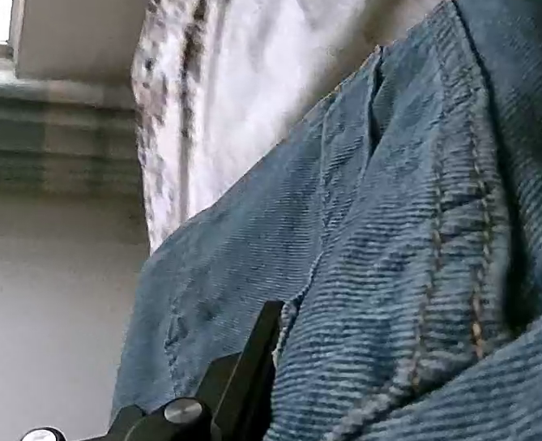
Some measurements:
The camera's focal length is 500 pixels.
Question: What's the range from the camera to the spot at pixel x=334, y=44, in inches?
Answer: 20.8 inches.

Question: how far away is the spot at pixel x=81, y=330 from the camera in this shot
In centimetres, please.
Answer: 223.0 centimetres.

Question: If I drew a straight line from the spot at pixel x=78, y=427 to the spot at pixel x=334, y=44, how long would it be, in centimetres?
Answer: 200.3 centimetres.

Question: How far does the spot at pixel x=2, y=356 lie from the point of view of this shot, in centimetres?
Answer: 197.2 centimetres.

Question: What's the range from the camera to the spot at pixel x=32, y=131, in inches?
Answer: 87.7 inches.

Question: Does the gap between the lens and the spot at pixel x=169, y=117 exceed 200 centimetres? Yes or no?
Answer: No.

